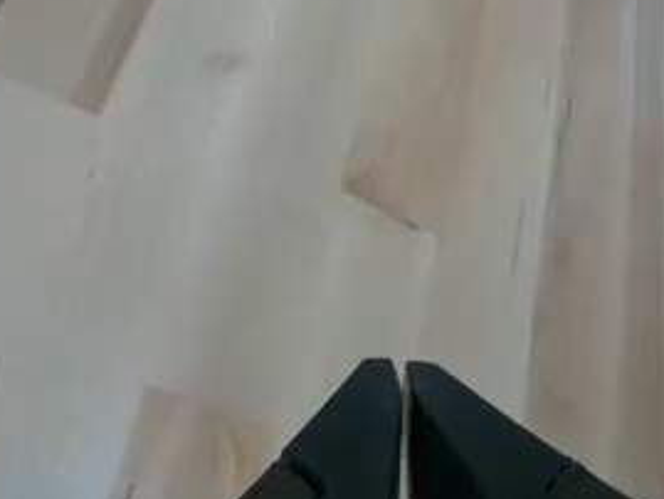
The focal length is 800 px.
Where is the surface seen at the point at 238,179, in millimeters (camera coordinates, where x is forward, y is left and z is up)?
(276, 32, 24)

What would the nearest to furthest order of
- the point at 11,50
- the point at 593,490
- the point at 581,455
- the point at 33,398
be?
the point at 593,490, the point at 33,398, the point at 11,50, the point at 581,455

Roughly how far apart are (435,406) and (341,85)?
23.7 cm

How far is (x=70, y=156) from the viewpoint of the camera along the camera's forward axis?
252mm

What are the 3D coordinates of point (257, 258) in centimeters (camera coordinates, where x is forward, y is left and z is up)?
(26.7, 2.5, -0.3)

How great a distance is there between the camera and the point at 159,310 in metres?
0.246

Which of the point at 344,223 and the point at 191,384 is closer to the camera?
the point at 191,384

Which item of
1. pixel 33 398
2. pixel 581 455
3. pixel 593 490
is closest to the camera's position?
pixel 593 490

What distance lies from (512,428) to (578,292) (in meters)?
0.255

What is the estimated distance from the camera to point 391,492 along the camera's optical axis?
70 mm

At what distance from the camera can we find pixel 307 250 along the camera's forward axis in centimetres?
27.7

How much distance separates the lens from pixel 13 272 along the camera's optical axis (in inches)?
9.09

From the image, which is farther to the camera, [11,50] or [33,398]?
[11,50]

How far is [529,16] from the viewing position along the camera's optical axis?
378 mm

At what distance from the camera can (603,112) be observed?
375 millimetres

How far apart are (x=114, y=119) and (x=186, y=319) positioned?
2.80 inches

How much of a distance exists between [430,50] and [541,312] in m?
0.120

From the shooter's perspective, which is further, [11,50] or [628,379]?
[628,379]

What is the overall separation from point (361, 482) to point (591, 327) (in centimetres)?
27.1

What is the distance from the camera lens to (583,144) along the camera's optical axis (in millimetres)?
361

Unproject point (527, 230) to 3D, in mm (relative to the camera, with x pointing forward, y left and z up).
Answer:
(326, -79, 7)

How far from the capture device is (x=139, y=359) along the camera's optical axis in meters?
0.238
